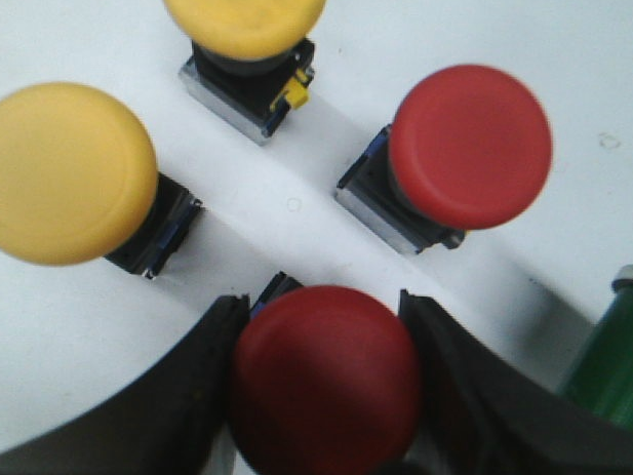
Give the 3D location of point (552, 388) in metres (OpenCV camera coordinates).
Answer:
(0.089, 0.057, 0.194)

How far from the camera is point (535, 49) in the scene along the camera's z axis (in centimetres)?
20.5

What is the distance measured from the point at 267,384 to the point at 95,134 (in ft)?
0.20

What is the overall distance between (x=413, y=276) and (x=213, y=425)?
0.12 meters

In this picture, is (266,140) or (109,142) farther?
(266,140)

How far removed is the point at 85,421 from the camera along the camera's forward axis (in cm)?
6.6

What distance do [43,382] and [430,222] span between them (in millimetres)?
138

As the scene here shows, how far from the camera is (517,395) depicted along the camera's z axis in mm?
72

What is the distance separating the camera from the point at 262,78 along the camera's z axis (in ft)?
0.50

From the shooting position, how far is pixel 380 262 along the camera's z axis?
19.0 centimetres

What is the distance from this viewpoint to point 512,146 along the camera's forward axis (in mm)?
117

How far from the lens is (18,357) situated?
17.3 cm

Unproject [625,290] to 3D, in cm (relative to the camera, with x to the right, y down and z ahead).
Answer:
(8.2, 1.4, 13.6)

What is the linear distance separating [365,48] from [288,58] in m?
0.06

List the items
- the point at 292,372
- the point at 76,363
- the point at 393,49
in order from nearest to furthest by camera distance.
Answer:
the point at 292,372, the point at 76,363, the point at 393,49

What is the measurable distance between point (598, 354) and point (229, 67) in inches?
4.84

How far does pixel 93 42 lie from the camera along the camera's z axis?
185 mm

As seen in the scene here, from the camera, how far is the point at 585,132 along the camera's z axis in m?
0.20

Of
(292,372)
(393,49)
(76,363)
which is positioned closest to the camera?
(292,372)

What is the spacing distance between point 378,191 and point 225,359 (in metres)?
0.08

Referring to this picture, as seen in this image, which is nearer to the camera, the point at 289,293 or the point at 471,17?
the point at 289,293

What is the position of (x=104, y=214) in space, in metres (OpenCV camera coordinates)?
(-0.044, -0.005, 0.105)

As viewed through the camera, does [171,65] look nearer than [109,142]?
No
